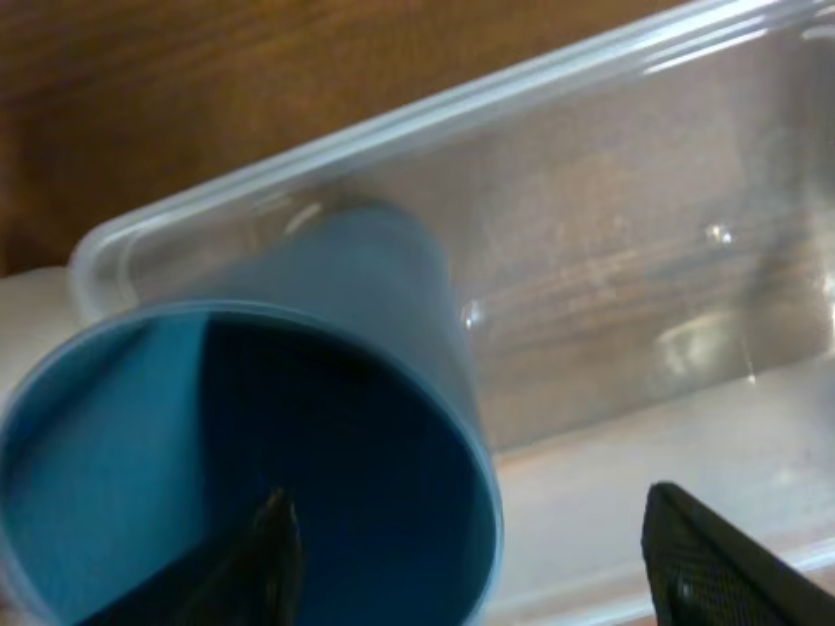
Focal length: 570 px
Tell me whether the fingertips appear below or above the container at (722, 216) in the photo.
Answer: below
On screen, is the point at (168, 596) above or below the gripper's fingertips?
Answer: below
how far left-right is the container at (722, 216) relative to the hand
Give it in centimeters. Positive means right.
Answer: 11.2
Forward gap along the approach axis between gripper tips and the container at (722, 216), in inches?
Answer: 7.1
